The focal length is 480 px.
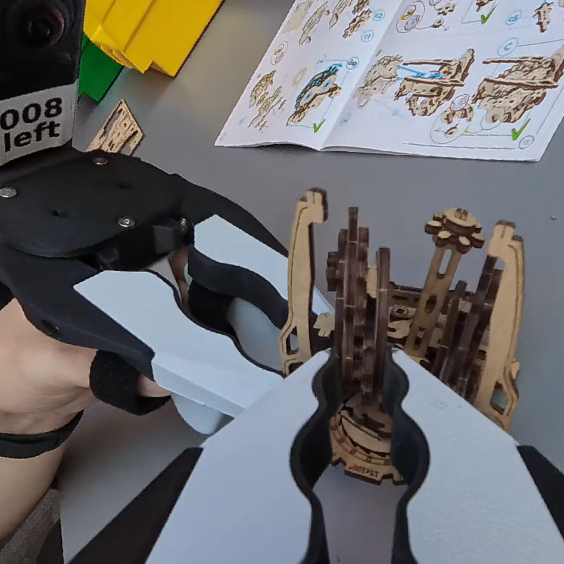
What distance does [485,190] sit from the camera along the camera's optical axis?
0.211m

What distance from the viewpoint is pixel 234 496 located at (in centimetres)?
8.0

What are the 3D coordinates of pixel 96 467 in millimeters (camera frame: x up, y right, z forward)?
(-131, -127, 337)

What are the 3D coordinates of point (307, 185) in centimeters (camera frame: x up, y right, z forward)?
(5.5, 1.9, 31.9)

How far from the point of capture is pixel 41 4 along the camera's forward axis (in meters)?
0.179

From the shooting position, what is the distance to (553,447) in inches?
5.30

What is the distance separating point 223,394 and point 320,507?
0.301 ft

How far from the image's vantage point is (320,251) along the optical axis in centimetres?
27.4

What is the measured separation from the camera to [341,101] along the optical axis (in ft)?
1.091

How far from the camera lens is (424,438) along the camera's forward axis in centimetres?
8.9

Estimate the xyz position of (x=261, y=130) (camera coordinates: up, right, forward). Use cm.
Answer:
(10.2, -1.0, 39.0)

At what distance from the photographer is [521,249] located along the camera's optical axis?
12.9 cm

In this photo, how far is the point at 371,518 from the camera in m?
0.168
